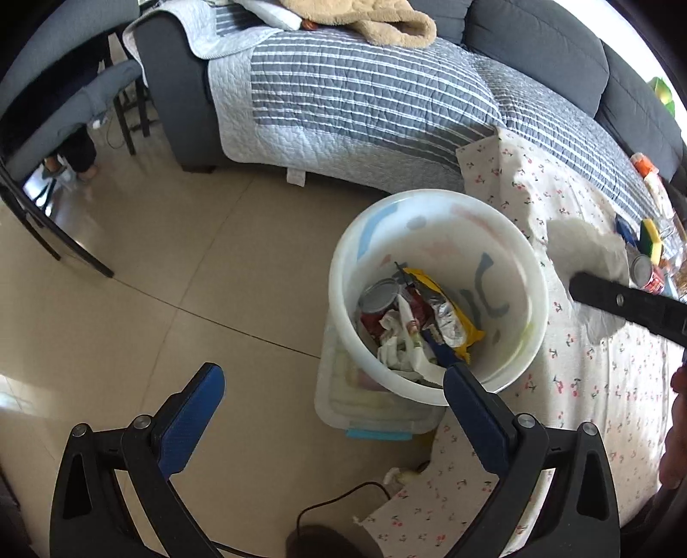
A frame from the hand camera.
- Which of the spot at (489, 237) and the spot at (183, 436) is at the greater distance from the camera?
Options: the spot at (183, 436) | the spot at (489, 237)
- the spot at (489, 237)
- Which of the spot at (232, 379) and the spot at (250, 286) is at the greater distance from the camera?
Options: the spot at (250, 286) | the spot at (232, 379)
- the spot at (250, 286)
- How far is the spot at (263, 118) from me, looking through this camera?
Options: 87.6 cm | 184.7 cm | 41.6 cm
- 41.6 cm
